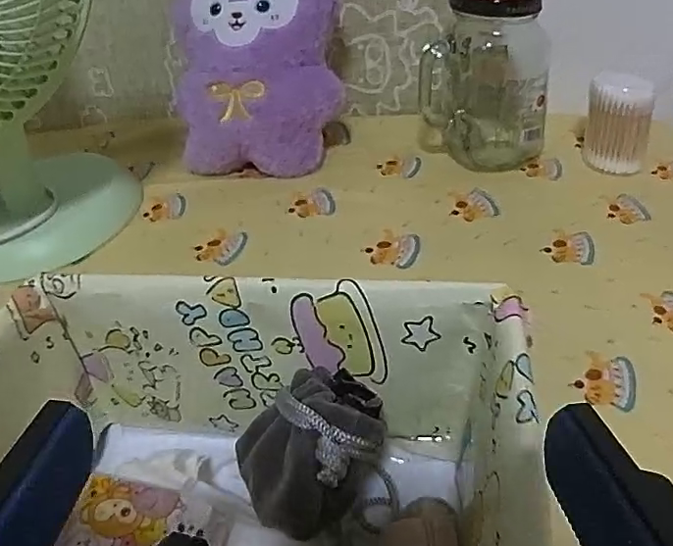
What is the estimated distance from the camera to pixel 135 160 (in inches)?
20.58

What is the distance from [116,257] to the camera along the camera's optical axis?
41.1 cm

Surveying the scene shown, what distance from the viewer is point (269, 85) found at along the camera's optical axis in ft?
1.45

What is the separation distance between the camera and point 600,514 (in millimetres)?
88

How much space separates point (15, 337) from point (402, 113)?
436 mm

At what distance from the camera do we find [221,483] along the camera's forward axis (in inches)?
9.66

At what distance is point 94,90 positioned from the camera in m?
0.56

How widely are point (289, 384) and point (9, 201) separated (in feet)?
1.09

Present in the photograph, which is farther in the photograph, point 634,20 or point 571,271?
point 634,20

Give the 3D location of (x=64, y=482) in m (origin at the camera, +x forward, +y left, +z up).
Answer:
(0.095, 0.048, -0.038)

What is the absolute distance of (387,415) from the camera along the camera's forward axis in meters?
0.24

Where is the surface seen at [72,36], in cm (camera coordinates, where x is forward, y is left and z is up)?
(32.3, 16.1, 14.3)

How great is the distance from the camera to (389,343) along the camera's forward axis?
21.9 cm

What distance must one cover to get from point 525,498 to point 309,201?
1.087 ft

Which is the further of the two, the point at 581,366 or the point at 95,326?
the point at 581,366

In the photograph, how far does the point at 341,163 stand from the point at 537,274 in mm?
201

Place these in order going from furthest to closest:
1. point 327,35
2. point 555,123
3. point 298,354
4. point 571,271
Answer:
1. point 555,123
2. point 327,35
3. point 571,271
4. point 298,354

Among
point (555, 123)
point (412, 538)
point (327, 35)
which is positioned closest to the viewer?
point (412, 538)

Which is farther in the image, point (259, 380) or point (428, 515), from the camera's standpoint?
point (259, 380)

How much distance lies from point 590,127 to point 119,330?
0.40m

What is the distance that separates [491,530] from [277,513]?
78 mm

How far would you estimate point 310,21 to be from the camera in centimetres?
43.5

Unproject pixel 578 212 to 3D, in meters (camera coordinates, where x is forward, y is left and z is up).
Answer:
(0.408, -0.174, 0.042)
